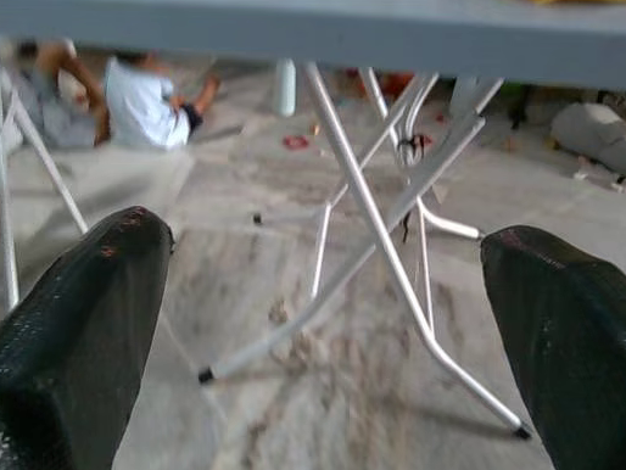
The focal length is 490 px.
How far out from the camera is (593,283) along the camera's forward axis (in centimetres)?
7.0

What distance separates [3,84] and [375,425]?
0.897m

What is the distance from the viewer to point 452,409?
932 millimetres

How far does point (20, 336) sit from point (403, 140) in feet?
3.488

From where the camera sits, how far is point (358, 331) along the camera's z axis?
1.067 m

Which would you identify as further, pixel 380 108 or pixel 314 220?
pixel 314 220

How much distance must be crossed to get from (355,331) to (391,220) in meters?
0.391

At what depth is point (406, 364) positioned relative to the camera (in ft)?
3.297

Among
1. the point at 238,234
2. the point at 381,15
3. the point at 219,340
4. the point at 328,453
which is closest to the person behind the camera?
the point at 381,15

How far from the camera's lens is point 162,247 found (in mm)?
94

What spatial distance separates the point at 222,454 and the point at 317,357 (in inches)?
10.31

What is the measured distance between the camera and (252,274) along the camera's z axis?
1.189 meters

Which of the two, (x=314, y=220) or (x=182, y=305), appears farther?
(x=314, y=220)

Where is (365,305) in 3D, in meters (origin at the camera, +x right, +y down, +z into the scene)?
(0.119, 0.159, 1.126)

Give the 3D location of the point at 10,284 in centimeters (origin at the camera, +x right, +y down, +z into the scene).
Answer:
(-54.6, 8.9, 88.3)

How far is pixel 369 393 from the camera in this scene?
0.953m

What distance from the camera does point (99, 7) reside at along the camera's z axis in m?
0.389
